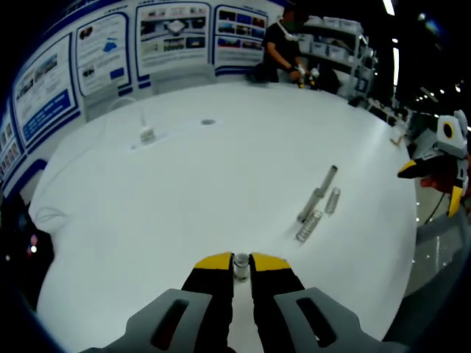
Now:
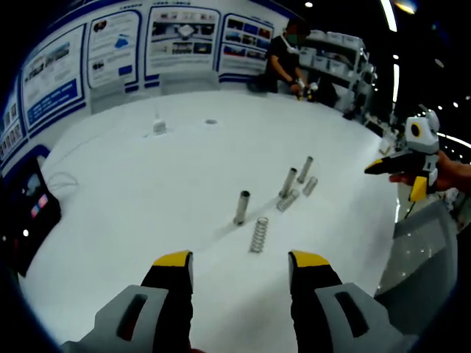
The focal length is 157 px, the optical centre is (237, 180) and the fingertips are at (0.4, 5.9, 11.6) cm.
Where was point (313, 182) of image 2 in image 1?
[336, 194]
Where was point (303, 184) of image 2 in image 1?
[325, 197]
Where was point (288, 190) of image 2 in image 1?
[308, 212]
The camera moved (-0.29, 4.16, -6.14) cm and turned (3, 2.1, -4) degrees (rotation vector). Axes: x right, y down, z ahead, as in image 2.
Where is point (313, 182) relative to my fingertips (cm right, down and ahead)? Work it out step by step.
Same point in image 1: (336, 194)
Lens distortion: too large to triangulate
Estimated depth ≈ 28.8 cm
Right of the camera ≈ 15.1 cm
Down from the camera ≈ 0.5 cm
From the fingertips = (right, down, depth) - fingertips = (15.1, 0.5, 28.8) - (0.4, 5.9, 11.6) = (14.7, -5.4, 17.2) cm
Would closing now pinch that exact spot? no
